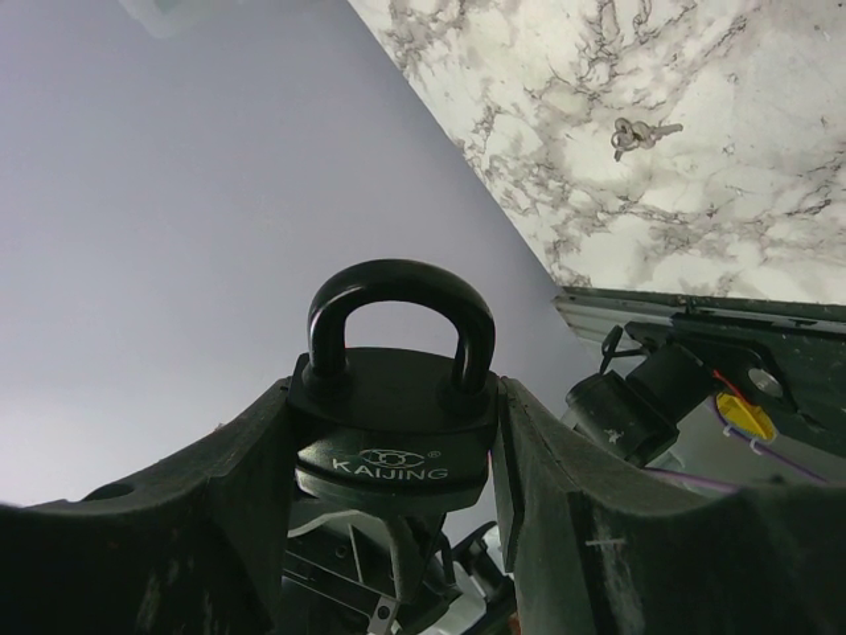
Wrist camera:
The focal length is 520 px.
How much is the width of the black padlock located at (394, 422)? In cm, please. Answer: About 5.1 cm, judging by the image.
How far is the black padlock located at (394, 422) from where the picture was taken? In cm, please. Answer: Its depth is about 12.0 cm.
